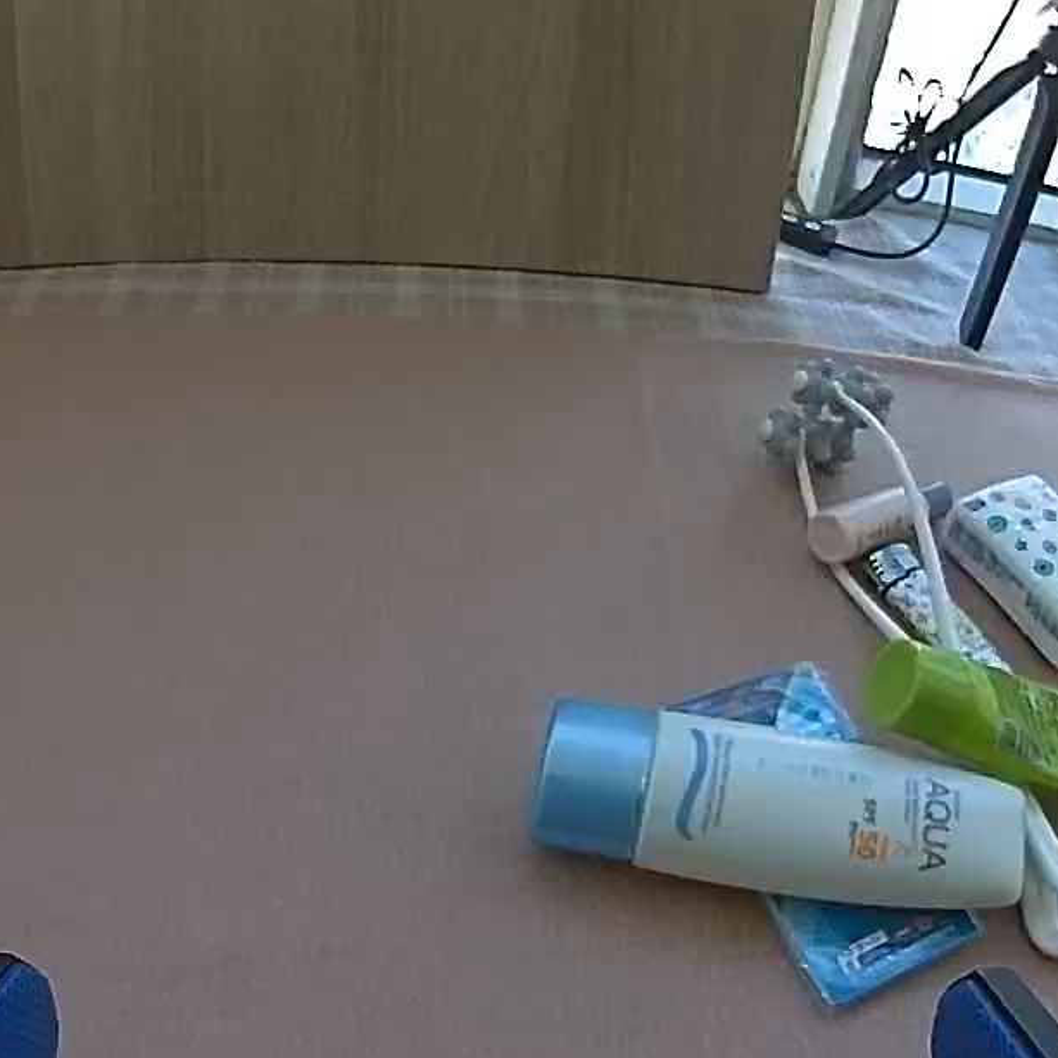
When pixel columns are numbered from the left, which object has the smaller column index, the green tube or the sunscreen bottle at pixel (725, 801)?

The sunscreen bottle.

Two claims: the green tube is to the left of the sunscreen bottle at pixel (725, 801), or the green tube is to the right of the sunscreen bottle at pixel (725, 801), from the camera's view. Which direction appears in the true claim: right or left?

Right.

